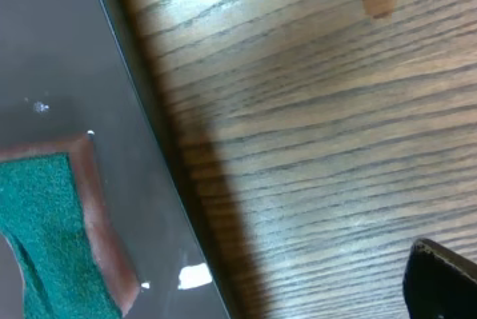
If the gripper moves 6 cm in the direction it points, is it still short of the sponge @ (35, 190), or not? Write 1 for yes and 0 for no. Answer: 1
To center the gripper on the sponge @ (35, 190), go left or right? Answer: Left.
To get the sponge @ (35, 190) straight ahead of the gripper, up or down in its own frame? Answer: Down.
